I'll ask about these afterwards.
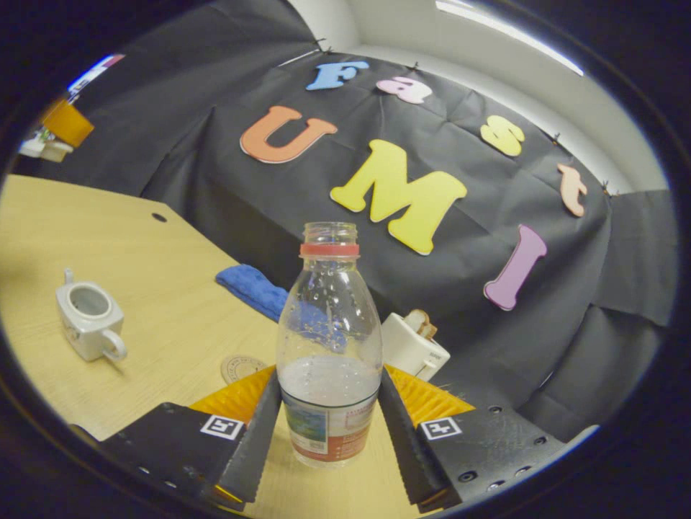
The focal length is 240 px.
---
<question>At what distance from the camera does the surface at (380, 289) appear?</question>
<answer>658 millimetres.</answer>
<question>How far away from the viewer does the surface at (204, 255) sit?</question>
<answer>571 millimetres.</answer>
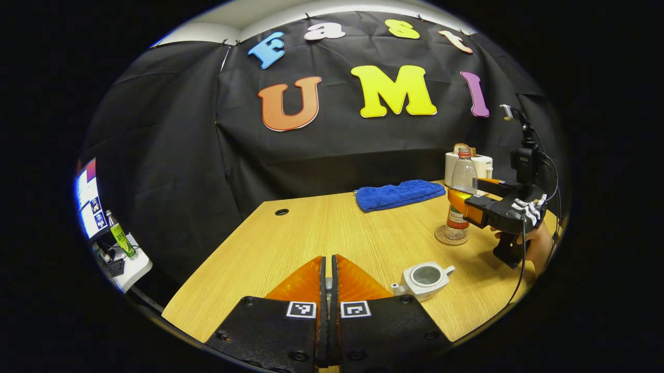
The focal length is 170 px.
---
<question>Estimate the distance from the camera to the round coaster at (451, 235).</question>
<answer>290 millimetres.</answer>
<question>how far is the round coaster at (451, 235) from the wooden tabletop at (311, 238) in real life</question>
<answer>347 millimetres.</answer>
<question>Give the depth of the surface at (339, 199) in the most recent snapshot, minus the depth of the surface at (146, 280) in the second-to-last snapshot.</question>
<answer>379 millimetres.</answer>
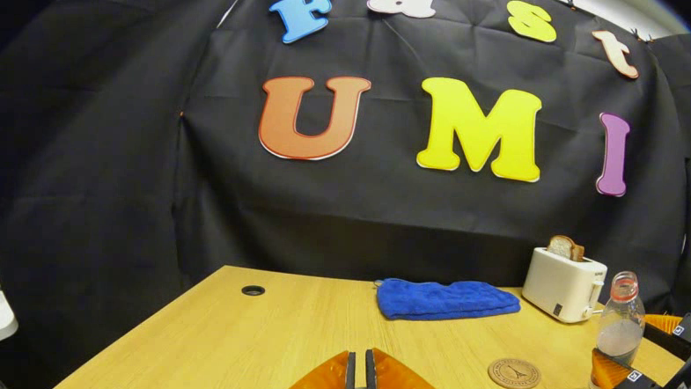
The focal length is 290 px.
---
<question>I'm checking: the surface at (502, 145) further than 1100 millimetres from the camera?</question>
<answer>No.</answer>
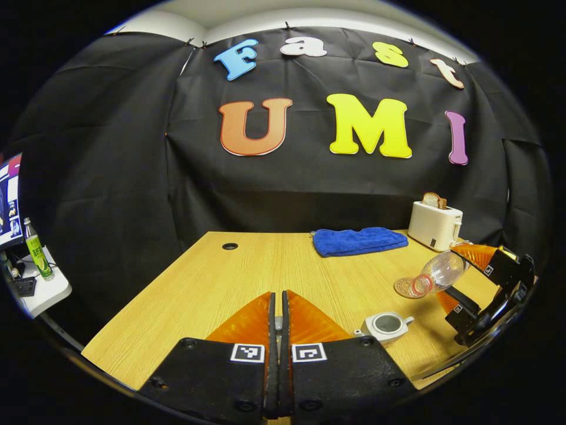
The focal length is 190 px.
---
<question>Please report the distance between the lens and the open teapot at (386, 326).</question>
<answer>192 millimetres.</answer>
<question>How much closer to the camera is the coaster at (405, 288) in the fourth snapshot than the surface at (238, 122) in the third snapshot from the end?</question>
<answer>323 millimetres.</answer>
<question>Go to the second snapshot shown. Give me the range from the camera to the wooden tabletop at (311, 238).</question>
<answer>411 millimetres.</answer>
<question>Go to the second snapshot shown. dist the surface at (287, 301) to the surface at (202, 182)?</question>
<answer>778 millimetres.</answer>
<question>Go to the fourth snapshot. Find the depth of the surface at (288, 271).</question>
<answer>458 millimetres.</answer>
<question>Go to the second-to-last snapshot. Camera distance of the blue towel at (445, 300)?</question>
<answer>536 millimetres.</answer>
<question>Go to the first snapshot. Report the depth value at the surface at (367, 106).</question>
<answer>726 millimetres.</answer>
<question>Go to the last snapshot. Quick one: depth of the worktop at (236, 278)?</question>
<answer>417 millimetres.</answer>
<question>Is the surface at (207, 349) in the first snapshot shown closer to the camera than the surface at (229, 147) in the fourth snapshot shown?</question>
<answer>Yes.</answer>
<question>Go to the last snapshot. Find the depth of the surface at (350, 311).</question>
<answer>298 millimetres.</answer>
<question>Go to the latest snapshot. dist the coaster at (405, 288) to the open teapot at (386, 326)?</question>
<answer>198 millimetres.</answer>
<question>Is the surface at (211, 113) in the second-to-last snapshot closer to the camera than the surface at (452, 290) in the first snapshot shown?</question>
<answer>No.</answer>
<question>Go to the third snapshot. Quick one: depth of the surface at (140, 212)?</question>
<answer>633 millimetres.</answer>
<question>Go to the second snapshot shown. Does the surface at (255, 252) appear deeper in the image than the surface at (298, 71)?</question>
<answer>No.</answer>
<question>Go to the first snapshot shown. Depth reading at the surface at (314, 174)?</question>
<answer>703 millimetres.</answer>
